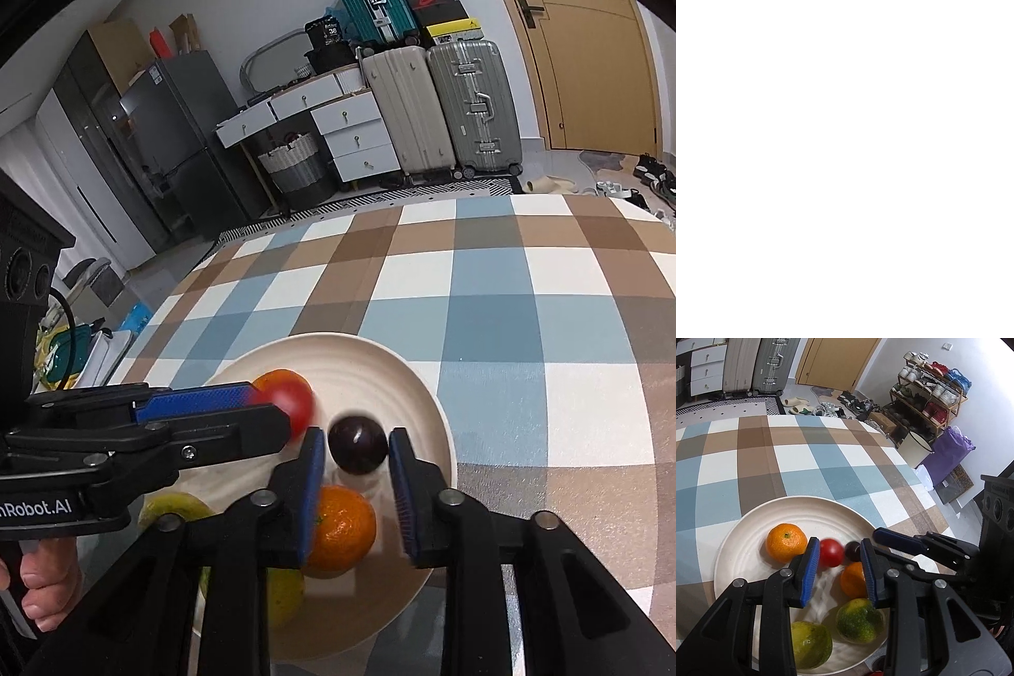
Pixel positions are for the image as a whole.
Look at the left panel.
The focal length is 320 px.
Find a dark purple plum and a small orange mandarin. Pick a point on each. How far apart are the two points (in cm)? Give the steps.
Dark purple plum: pixel (356, 442), depth ≈ 12.3 cm
Small orange mandarin: pixel (343, 525), depth ≈ 11.8 cm
Difference in the image plane ≈ 3.6 cm
Depth difference = 12.3 - 11.8 = 0.5 cm
Distance = sqrt(difference in the image plane^2 + depth difference^2) = sqrt(3.6^2 + 0.5^2) = 3.6 cm
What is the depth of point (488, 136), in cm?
113.0
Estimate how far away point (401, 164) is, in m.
1.425
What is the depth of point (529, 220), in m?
0.263
